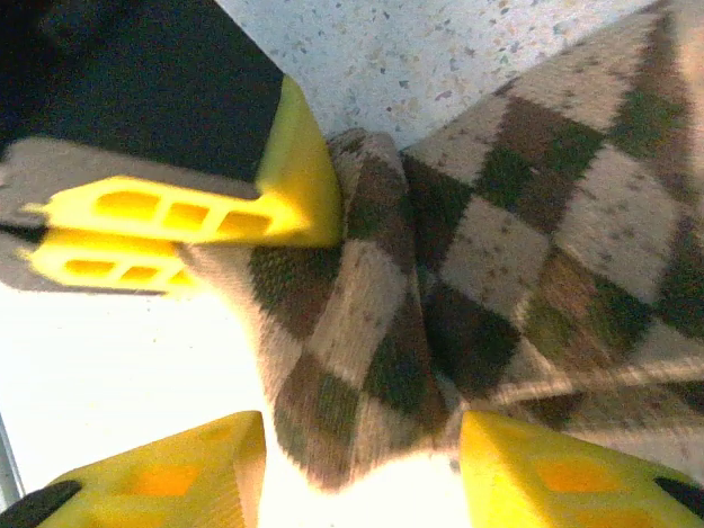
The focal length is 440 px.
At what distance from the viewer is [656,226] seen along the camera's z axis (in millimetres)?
92

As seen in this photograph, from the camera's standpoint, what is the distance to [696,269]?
87 millimetres

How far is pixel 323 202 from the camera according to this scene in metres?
0.103

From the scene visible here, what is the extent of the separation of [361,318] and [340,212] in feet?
0.099

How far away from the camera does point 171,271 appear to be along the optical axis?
10.9cm

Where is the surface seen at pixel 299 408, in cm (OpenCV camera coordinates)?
(-1.2, 3.1, 9.6)

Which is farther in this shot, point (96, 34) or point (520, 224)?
point (520, 224)

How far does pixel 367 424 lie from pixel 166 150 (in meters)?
0.062

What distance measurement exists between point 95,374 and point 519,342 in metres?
0.177

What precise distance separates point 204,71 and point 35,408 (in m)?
0.203

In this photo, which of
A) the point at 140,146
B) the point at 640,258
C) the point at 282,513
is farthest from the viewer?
the point at 282,513

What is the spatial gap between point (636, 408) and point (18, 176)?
0.126m

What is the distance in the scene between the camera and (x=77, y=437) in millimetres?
194

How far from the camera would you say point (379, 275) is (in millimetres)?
95

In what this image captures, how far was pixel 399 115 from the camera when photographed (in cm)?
13.5

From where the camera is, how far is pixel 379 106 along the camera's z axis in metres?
0.138

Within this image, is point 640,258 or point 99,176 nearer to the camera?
point 99,176

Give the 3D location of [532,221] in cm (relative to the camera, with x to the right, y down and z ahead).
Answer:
(4.3, -1.0, 10.4)

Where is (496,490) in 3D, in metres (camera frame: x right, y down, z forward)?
(0.023, 0.037, 0.070)

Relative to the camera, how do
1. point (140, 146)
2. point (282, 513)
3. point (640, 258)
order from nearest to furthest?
point (140, 146) < point (640, 258) < point (282, 513)

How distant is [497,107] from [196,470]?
10.6 centimetres

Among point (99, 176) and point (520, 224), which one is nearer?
point (99, 176)

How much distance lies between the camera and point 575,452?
70 mm
